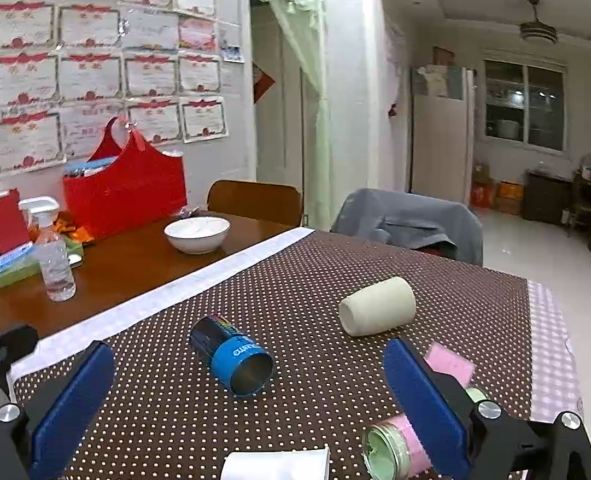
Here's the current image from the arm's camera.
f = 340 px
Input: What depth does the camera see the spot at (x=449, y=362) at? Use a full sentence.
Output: From the viewpoint of this photo, the spot at (x=449, y=362) is 35.6cm away.
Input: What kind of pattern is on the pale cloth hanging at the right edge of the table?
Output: It has a small checked pattern.
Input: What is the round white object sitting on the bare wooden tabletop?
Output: It is a white bowl.
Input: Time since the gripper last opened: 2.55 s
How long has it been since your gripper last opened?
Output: It has been 2.55 s since my gripper last opened.
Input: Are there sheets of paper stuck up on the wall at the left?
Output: Yes, there are several.
